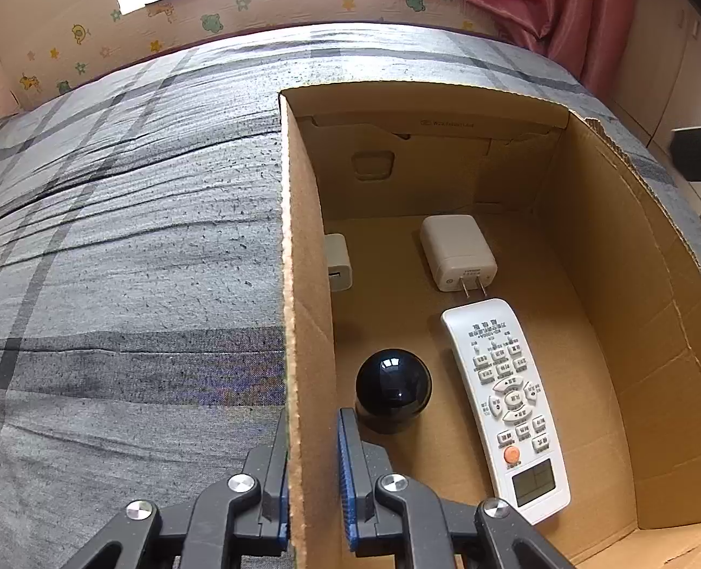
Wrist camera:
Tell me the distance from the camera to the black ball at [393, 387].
Roughly 14.8cm.

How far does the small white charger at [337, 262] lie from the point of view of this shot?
Roughly 20.8cm.

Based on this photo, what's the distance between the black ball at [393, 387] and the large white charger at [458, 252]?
Roughly 10.8cm.

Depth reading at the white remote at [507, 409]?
Roughly 15.8cm.

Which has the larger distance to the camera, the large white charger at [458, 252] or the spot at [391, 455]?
The large white charger at [458, 252].

